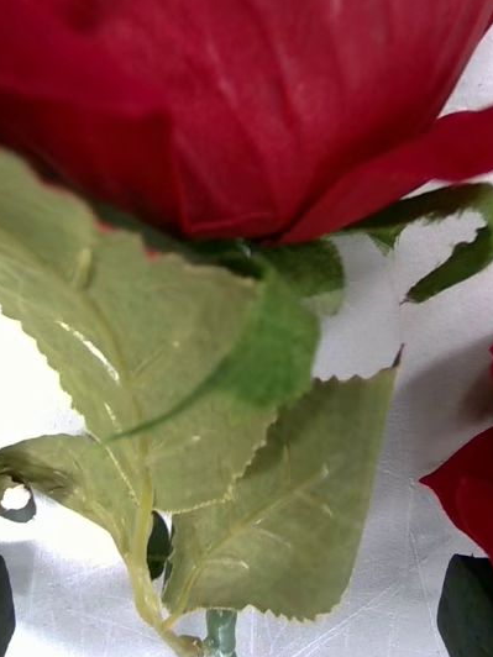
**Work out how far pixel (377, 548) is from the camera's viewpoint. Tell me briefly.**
That's 11.2 centimetres.

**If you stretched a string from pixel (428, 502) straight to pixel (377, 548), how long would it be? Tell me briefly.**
1.6 centimetres or so.

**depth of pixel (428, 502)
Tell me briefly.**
Maybe 11.0 centimetres.

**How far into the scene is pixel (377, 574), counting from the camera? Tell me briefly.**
Its depth is about 11.4 centimetres.

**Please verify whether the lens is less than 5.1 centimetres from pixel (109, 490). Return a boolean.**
false

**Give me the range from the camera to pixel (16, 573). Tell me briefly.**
Depth: 10.5 centimetres.

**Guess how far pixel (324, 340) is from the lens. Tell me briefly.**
9.8 centimetres from the camera.

